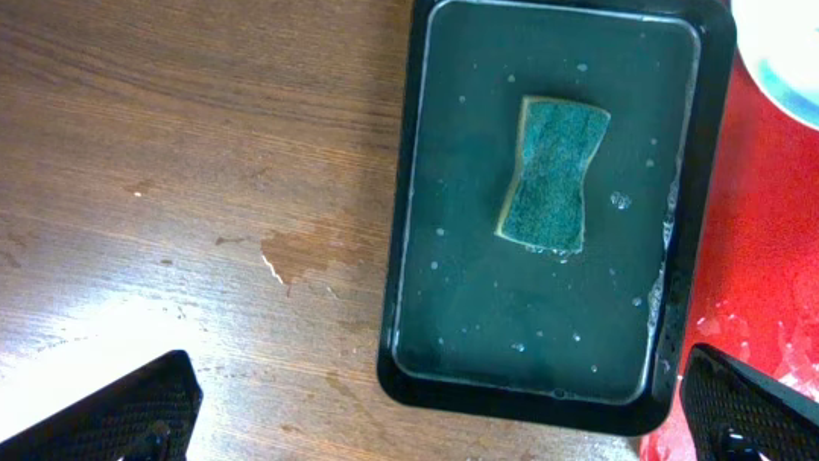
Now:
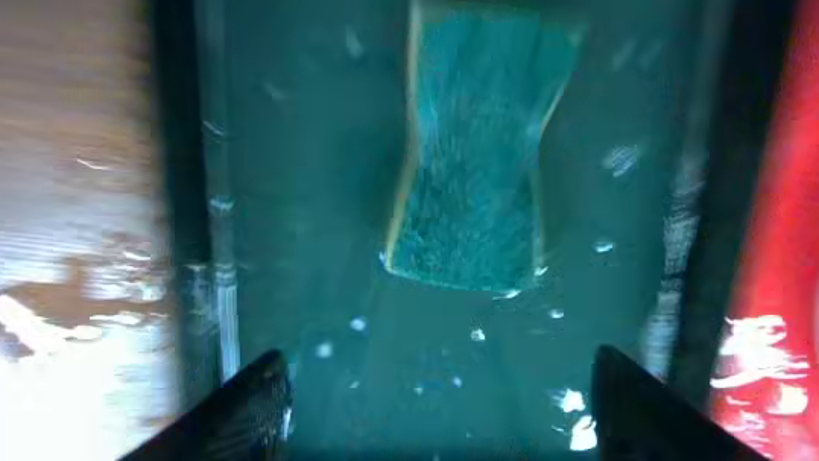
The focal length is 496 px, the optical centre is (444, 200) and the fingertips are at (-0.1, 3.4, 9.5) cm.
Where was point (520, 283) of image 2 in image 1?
[571, 246]
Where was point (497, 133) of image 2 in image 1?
[564, 163]
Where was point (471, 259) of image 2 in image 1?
[546, 229]
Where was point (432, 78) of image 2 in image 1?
[532, 132]
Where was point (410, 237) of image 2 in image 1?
[513, 216]
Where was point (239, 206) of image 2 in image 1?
[418, 196]
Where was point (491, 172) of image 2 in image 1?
[559, 183]
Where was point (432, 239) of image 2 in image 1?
[525, 218]
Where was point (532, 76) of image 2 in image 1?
[583, 135]
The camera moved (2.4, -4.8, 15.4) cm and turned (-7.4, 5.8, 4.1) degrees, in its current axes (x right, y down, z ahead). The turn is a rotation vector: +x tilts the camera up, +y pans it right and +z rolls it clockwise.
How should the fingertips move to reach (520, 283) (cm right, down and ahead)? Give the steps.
Same point in image 1: (571, 246)
Lens distortion: small
Without the rotation = (571, 246) rotated by (7.4, -5.8, -4.1) degrees = (519, 174)
Shift in y = 174 - 283 = -109 px
Pixels from centre = 174 - 200 = -26 px
Depth = (focal length * move down - pixels from centre * move ahead) / shift = (496 * (-4.8) - (-26) * 15.4) / (-109) = (-2380.8 - (-400.4)) / (-109) = -1980.4 / (-109) = 18.2 cm
Right of the camera = (x - centre x) * depth / focal length = (520 - 444) * 18.2 / 496 = 2.8 cm
Down from the camera = (y - centre y) * depth / focal length = (283 - 200) * 18.2 / 496 = 3.0 cm
From the fingertips = (right, down, depth) - fingertips = (2.8, 3.0, 18.2) - (-0.1, 3.4, 9.5) = (2.9, -0.4, 8.7) cm
Between the fingers? no
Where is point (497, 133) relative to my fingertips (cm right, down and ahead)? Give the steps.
Same point in image 1: (564, 163)
Lens distortion: small
Without the rotation = (564, 163) rotated by (7.4, -5.8, -4.1) degrees = (508, 92)
Shift in y = 92 - 133 = -41 px
Pixels from centre = 92 - 200 = -108 px
Depth = (focal length * move down - pixels from centre * move ahead) / shift = (496 * (-4.8) - (-108) * 15.4) / (-41) = (-2380.8 - (-1663.2)) / (-41) = -717.6 / (-41) = 17.5 cm
Right of the camera = (x - centre x) * depth / focal length = (497 - 444) * 17.5 / 496 = 1.9 cm
Down from the camera = (y - centre y) * depth / focal length = (133 - 200) * 17.5 / 496 = -2.4 cm
From the fingertips = (right, down, depth) - fingertips = (1.9, -2.4, 17.5) - (-0.1, 3.4, 9.5) = (2.0, -5.8, 8.0) cm
Between the fingers? no
